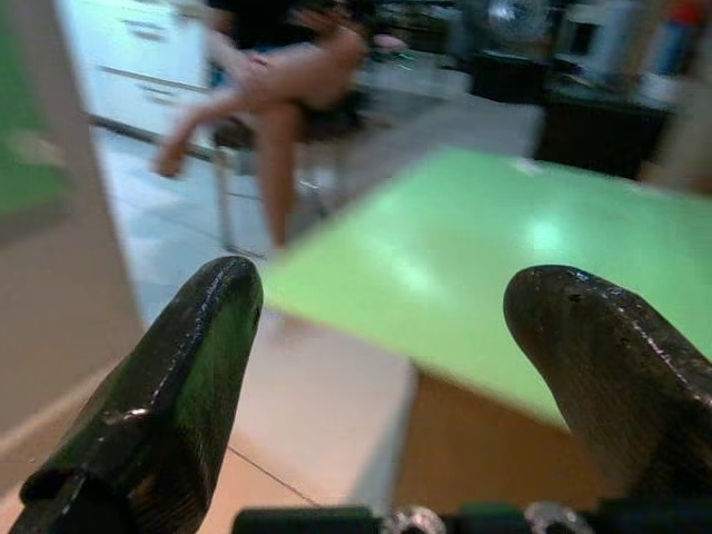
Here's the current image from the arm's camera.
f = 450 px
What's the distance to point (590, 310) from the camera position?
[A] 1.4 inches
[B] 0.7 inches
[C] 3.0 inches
C
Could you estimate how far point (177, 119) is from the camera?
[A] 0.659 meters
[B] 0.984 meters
B
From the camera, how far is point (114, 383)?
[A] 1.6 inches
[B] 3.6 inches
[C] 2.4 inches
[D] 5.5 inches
C
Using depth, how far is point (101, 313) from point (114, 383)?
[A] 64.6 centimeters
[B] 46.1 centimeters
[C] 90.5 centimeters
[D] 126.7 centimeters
C
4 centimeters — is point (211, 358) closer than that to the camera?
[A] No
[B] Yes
A
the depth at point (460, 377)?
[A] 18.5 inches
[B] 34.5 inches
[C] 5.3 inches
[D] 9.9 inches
D
